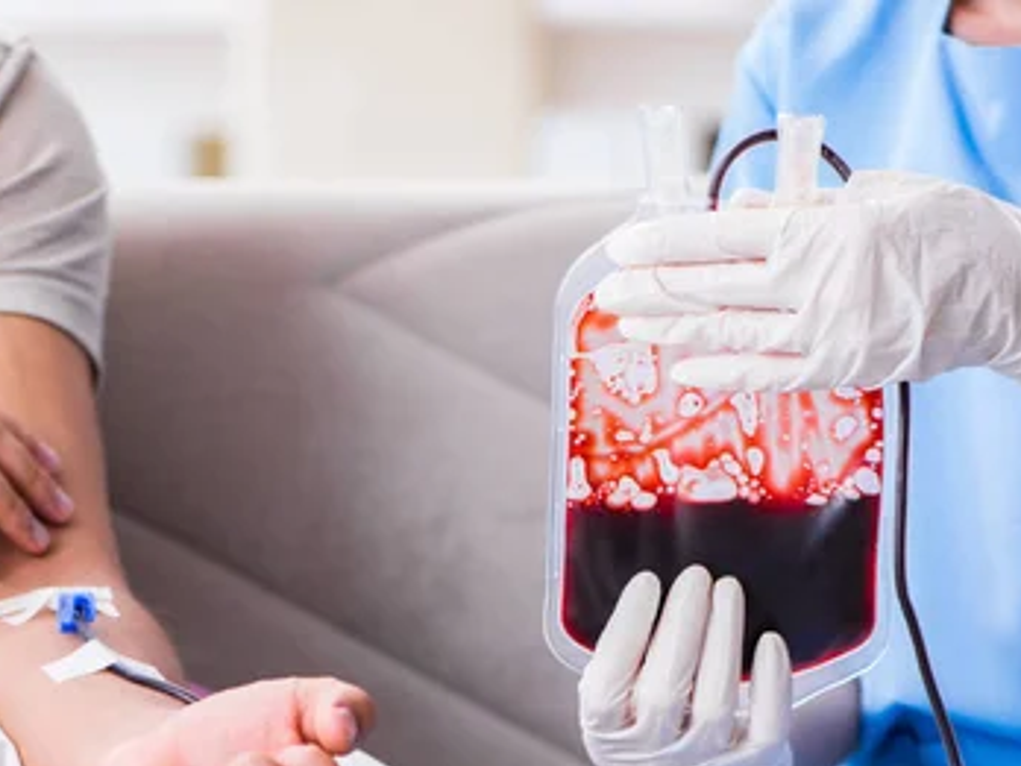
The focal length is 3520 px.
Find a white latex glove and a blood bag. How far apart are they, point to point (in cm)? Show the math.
White latex glove: pixel (849, 289), depth ≈ 125.4 cm
Blood bag: pixel (714, 468), depth ≈ 131.8 cm
Offset across the image ≈ 7.4 cm
Depth offset = 131.8 − 125.4 = 6.4 cm
Straight-line distance = √(offset across the image² + depth offset²) = √(7.4² + 6.4²) = 9.8 cm
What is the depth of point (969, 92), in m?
1.443
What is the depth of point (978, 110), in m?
1.440
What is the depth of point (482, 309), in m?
1.710
